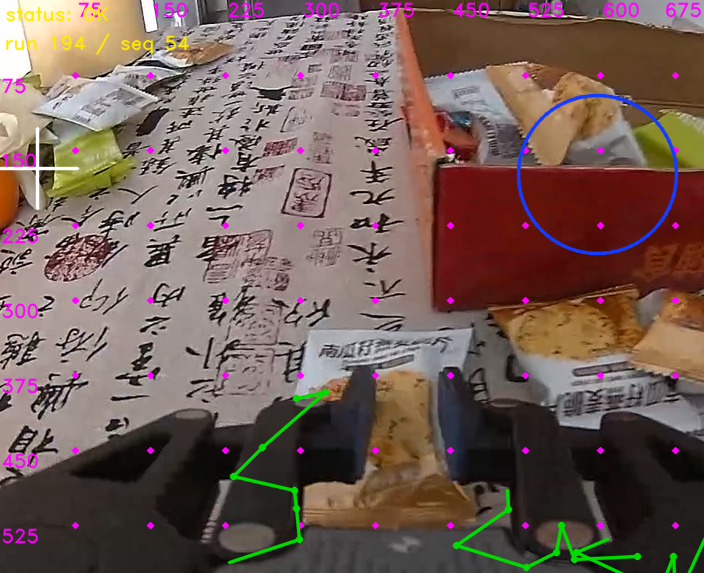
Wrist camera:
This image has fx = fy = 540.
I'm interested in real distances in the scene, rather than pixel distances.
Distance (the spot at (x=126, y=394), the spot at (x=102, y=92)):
0.26 meters
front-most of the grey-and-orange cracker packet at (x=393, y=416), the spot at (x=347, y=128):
the grey-and-orange cracker packet at (x=393, y=416)
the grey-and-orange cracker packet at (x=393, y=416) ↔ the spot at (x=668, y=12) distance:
1.80 meters
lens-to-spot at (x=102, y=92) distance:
0.35 meters
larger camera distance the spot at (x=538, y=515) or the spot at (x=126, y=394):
the spot at (x=126, y=394)
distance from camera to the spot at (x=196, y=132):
0.37 meters
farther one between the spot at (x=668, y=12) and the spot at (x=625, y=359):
the spot at (x=668, y=12)
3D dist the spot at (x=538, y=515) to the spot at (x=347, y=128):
0.32 meters
